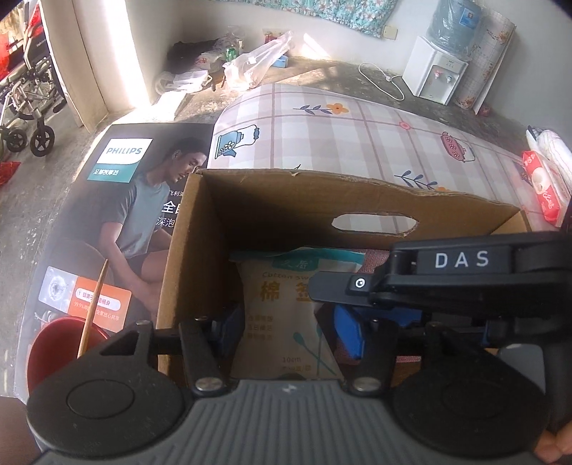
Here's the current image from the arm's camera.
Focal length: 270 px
Based on this photo, what's the distance between the surface at [80, 182] and the surface at [150, 346], in cm?
41.8 cm.
Give an estimate of the distance between the cardboard box seen at [272, 200] and the surface at [267, 257]. Answer in cm.
4.8 cm.
Looking at this photo, what's the depth of the cardboard box seen at [272, 200], in cm?
19.7 cm.
How far into the scene is the surface at [114, 158], counting from the camera, in cm?
36.4 cm.
Report the depth value at the surface at [267, 257]. Answer in cm.
21.8 cm.
